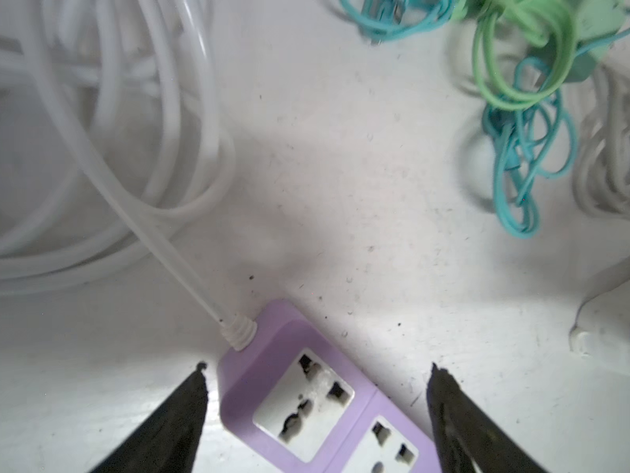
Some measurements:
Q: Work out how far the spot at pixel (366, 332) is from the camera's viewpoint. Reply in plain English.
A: The spot at pixel (366, 332) sits about 6.2 inches away.
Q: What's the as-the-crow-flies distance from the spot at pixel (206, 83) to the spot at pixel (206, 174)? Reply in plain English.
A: Straight line: 1.5 inches.
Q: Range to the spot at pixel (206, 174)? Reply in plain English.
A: About 5.0 inches.
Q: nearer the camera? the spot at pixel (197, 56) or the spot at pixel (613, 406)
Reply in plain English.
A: The spot at pixel (197, 56) is closer.
